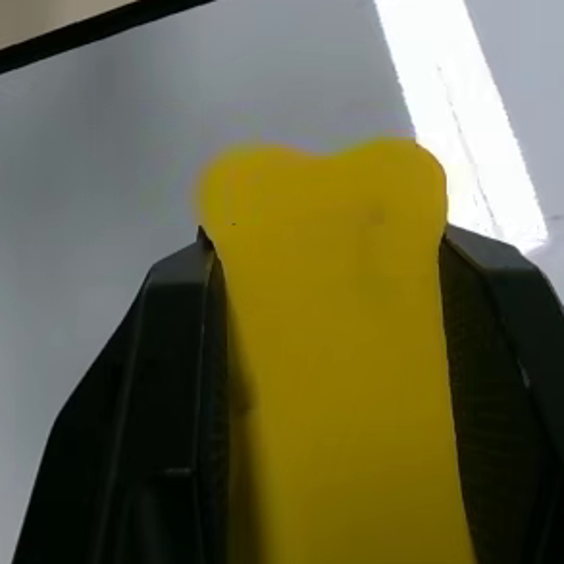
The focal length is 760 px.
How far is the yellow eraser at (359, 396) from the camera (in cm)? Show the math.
Real size ≈ 2.4 cm
Opposite edges: (244, 409), (449, 387)
Size in the image = √((449 − 244)² + (409 − 387)²) = 206 px
Distance from the camera = focal length × real size ÷ size in the image = 760 × 2.4 ÷ 206 = 8.9 cm
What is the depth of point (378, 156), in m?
0.099
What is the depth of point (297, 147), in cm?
11.3
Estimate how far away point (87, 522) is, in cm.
6.0
